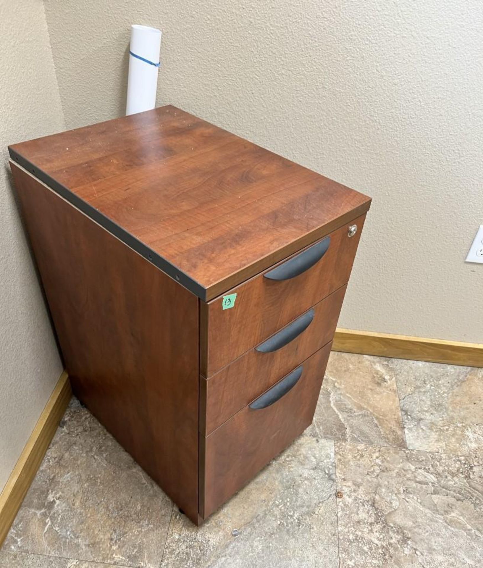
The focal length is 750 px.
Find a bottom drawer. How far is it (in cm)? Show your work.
Location: (259, 432)
Opposite edges: (200, 512), (331, 342)
Span in the image = √((331 - 200)² + (512 - 342)²) = 215 px
True span ≈ 48.6 cm
Depth = focal length · true span / span in the image = 750 · 48.6 / 215 = 169.5 cm
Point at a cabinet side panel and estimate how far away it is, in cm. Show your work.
Location: (122, 337)
Opposite edges: (11, 163), (195, 521)
Span in the image = √((195 - 11)² + (521 - 163)²) = 403 px
True span ≈ 84.2 cm
Depth = focal length · true span / span in the image = 750 · 84.2 / 403 = 156.7 cm
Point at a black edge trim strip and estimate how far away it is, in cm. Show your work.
Location: (112, 227)
Opposite edges: (8, 151), (206, 296)
Span in the image = √((206 - 8)² + (296 - 151)²) = 245 px
True span ≈ 44.8 cm
Depth = focal length · true span / span in the image = 750 · 44.8 / 245 = 137.1 cm
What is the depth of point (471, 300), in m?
2.128
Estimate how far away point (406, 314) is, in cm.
218.2
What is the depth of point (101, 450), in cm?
193.9
